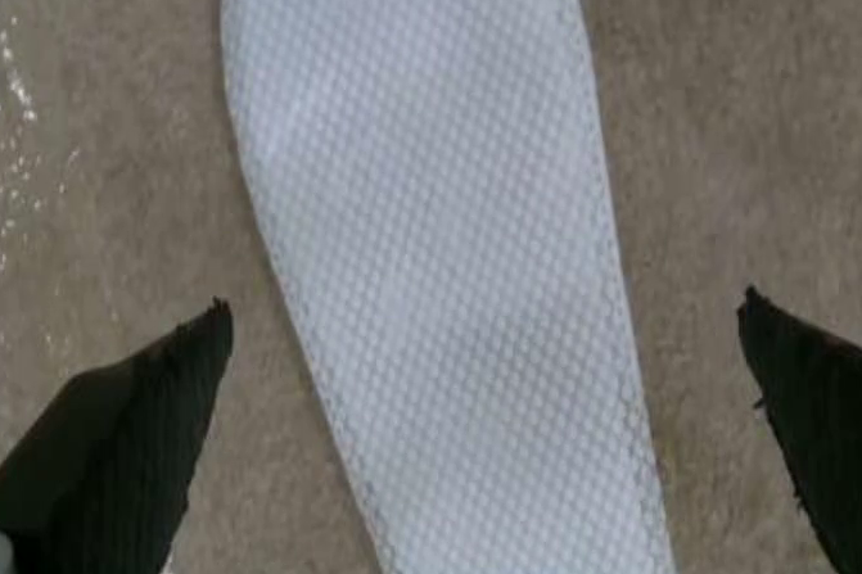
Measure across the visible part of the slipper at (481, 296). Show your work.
True size ~ 10.6 cm
Edges: (295, 329), (622, 272)
Size in pixels = sqrt((622 - 295)**2 + (329 - 272)**2) = 332 px
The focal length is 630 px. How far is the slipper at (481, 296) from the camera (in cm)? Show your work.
Distance = focal length * true size / size in pixels = 630 * 10.6 / 332 = 20.1 cm
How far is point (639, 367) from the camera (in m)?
0.206
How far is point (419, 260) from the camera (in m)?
0.202
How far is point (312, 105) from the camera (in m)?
0.201
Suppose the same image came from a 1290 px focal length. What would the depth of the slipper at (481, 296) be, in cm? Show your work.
Distance = focal length * true size / size in pixels = 1290 * 10.6 / 332 = 41.2 cm
